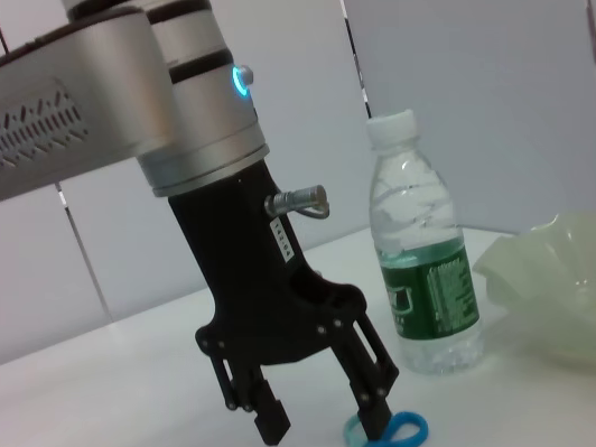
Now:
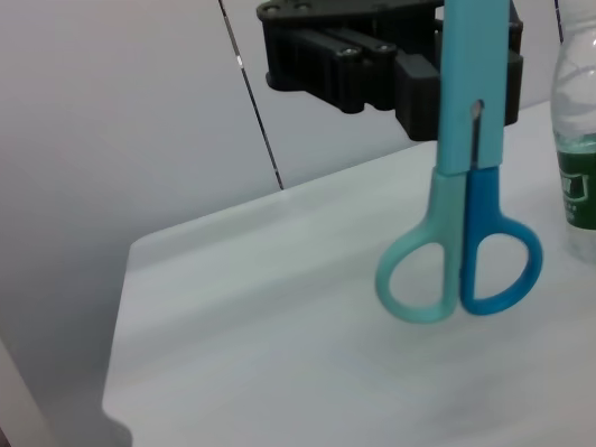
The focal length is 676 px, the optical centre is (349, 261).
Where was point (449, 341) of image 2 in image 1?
out of view
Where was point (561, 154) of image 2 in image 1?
[385, 269]
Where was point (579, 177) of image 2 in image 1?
[403, 290]
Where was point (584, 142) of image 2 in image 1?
[405, 258]
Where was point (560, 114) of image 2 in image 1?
[380, 232]
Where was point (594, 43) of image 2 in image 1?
[403, 166]
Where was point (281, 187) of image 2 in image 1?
[109, 317]
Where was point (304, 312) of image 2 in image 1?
out of view
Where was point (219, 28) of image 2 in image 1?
hidden
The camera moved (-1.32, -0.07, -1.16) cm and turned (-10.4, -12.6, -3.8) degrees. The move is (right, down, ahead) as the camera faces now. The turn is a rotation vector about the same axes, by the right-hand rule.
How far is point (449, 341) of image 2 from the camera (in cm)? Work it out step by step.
In image 1: out of view, so can't triangulate
Depth by eye ≈ 42.6 cm
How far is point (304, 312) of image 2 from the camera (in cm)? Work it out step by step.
In image 1: out of view, so can't triangulate
Depth by eye ≈ 51.8 cm
